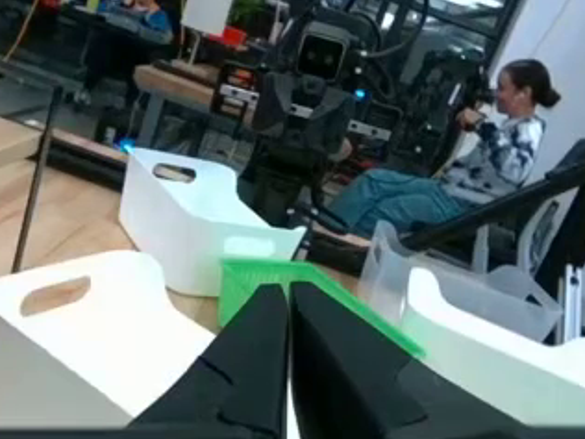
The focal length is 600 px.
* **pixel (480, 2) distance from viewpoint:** 4175 millimeters.
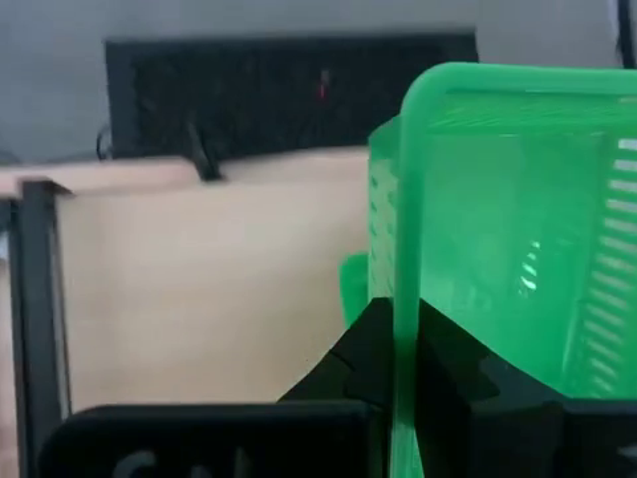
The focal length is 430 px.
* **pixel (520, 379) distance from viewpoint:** 62 millimeters.
